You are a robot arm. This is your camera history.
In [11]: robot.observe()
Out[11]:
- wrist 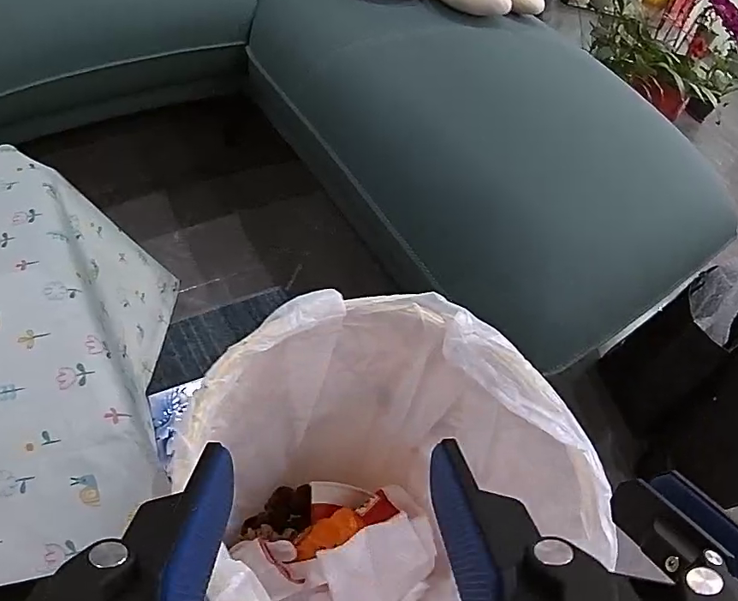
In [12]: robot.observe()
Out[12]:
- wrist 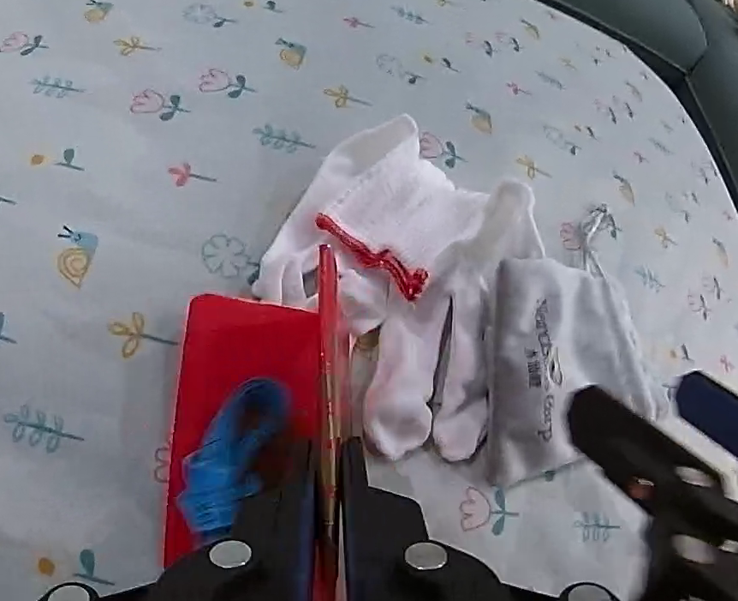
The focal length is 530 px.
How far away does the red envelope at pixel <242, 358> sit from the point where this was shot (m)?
0.144

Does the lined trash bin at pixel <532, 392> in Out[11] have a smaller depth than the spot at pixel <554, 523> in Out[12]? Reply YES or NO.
NO

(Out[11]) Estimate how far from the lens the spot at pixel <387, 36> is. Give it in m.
0.741

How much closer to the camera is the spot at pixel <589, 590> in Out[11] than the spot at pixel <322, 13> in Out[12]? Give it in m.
0.178

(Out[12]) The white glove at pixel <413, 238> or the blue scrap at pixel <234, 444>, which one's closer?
blue scrap

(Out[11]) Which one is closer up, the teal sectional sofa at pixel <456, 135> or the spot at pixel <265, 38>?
teal sectional sofa at pixel <456, 135>

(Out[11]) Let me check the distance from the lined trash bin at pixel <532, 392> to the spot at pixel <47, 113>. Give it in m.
0.832

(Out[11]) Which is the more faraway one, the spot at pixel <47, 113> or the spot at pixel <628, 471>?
spot at pixel <628, 471>

